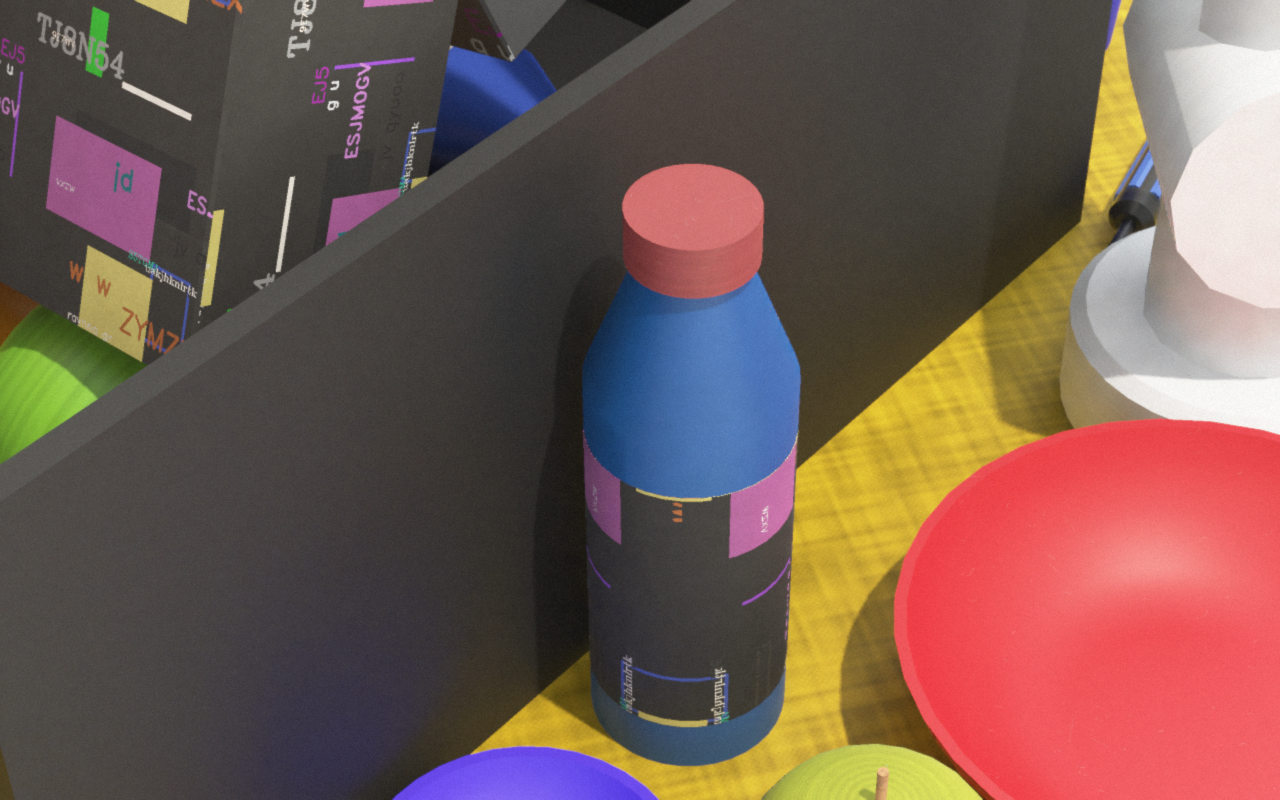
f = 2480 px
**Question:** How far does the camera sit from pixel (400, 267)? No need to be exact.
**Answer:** approximately 50 cm

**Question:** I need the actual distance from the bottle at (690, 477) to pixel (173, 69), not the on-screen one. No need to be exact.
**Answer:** approximately 14 cm

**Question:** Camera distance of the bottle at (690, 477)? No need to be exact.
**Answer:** approximately 55 cm

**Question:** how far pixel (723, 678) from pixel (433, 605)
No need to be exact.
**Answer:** approximately 7 cm

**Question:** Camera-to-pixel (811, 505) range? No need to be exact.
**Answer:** approximately 68 cm

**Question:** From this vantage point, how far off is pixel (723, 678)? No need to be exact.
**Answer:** approximately 59 cm

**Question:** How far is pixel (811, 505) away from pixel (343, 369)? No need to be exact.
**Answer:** approximately 21 cm

